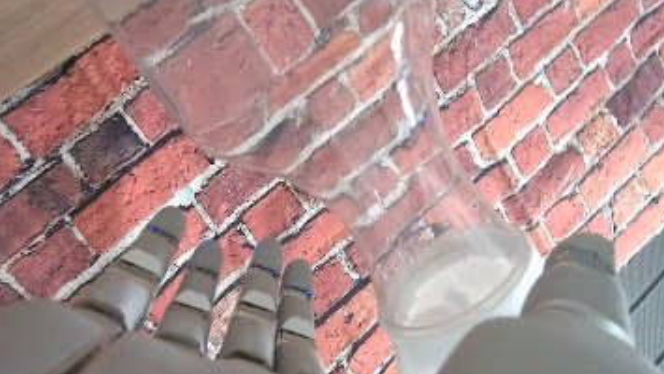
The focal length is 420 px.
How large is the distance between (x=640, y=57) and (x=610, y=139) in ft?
0.568

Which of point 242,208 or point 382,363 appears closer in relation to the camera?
point 242,208

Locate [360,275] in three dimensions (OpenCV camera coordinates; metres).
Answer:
(0.045, 0.137, 0.674)

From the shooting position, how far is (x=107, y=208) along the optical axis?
540 millimetres

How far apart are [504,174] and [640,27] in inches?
16.49

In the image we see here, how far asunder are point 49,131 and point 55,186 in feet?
0.207

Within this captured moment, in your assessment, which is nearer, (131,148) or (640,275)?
(131,148)

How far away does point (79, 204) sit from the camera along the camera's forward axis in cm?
53.0

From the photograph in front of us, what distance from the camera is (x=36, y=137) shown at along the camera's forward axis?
521mm

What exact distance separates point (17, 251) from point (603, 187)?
0.979 m

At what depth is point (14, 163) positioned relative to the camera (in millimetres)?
508

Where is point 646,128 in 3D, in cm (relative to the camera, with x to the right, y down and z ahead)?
(61.6, -9.8, 88.9)

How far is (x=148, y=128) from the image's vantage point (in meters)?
0.563

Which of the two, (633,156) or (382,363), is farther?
(633,156)

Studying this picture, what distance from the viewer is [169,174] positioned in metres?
0.573

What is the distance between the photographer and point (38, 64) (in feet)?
1.593

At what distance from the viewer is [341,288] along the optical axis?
0.664 m

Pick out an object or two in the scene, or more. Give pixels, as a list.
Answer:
- bottle (318, 77)
